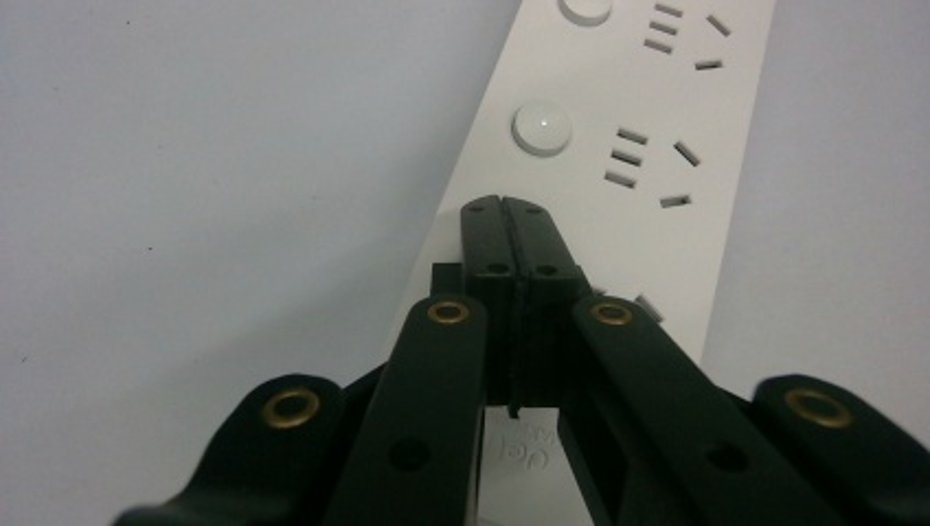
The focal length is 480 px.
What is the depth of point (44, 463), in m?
0.119
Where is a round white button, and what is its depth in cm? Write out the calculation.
Location: (540, 123)
Endpoints: (512, 130), (571, 130)
Apparent size = 571 - 512 = 59 px
True size ≈ 1.5 cm
Depth = focal length × true size / apparent size = 480 × 1.5 / 59 = 12.2 cm
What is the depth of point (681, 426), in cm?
5.4
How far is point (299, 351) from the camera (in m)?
0.130
